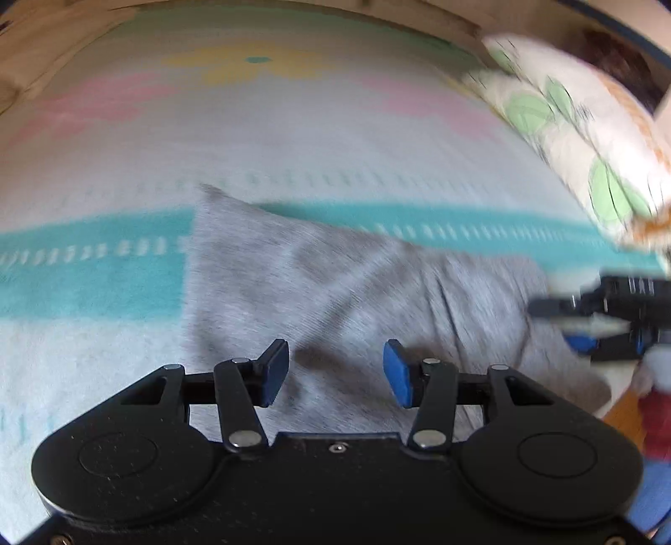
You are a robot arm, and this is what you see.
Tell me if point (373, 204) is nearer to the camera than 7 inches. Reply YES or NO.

NO

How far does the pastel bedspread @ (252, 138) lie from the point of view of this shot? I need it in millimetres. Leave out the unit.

341

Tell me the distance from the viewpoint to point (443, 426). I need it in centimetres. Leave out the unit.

6.5

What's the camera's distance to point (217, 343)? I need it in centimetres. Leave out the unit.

17.5

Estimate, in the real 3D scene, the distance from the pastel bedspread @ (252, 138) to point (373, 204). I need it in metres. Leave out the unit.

0.170

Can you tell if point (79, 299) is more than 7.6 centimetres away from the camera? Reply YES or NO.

YES

